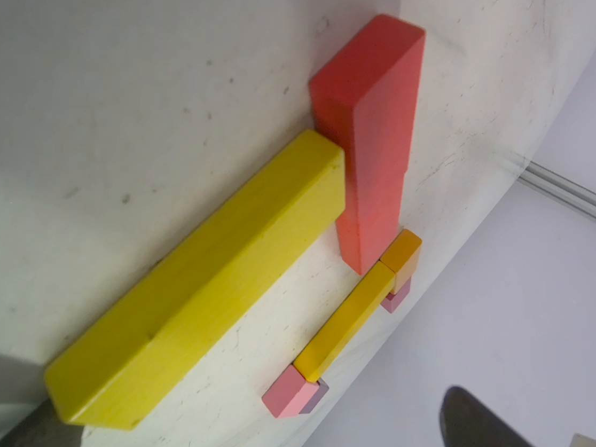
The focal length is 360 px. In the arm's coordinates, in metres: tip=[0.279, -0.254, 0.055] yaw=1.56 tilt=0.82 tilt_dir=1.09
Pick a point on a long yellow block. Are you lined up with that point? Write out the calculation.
Long yellow block: pixel (136, 351)
Spot straight below the gripper: (216, 347)
Offset right in the image ~ -0.018 m
Offset up in the image ~ 0.023 m
Image right, in the arm's axes = (cos(yaw), sin(yaw)) = (cos(1.56), sin(1.56)) = (0.011, 1.000)
Image up, in the arm's axes = (-sin(yaw), cos(yaw)) = (-1.000, 0.011)
Move = offset right * image right + offset up * image up = -0.018 * (0.011, 1.000) + 0.023 * (-1.000, 0.011) = (-0.023, -0.018) m
Goal = tip + move = (0.279, -0.254) + (-0.023, -0.018) = (0.256, -0.272) m
Length of the move = sqrt((-0.023)**2 + (-0.018)**2) = 0.029 m
Lined up (within 0.02 m)? 0.029 >= 0.02, so no
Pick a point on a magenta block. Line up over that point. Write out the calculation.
Magenta block: pixel (290, 393)
Spot straight below the gripper: (216, 347)
Offset right in the image ~ 0.045 m
Offset up in the image ~ -0.146 m
Image right, in the arm's axes = (cos(yaw), sin(yaw)) = (cos(1.56), sin(1.56)) = (0.011, 1.000)
Image up, in the arm's axes = (-sin(yaw), cos(yaw)) = (-1.000, 0.011)
Move = offset right * image right + offset up * image up = 0.045 * (0.011, 1.000) + (-0.146) * (-1.000, 0.011) = (0.146, 0.043) m
Goal = tip + move = (0.279, -0.254) + (0.146, 0.043) = (0.425, -0.211) m
Length of the move = sqrt(0.146**2 + 0.043**2) = 0.152 m
Lined up to begin with (within 0.02 m)? 0.152 >= 0.02, so no
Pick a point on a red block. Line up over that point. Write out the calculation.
Red block: pixel (365, 89)
Spot straight below the gripper: (216, 347)
Offset right in the image ~ 0.051 m
Offset up in the image ~ 0.059 m
Image right, in the arm's axes = (cos(yaw), sin(yaw)) = (cos(1.56), sin(1.56)) = (0.011, 1.000)
Image up, in the arm's axes = (-sin(yaw), cos(yaw)) = (-1.000, 0.011)
Move = offset right * image right + offset up * image up = 0.051 * (0.011, 1.000) + 0.059 * (-1.000, 0.011) = (-0.058, 0.052) m
Goal = tip + move = (0.279, -0.254) + (-0.058, 0.052) = (0.221, -0.202) m
Length of the move = sqrt((-0.058)**2 + 0.052**2) = 0.078 m
Lined up to begin with (within 0.02 m)? 0.078 >= 0.02, so no
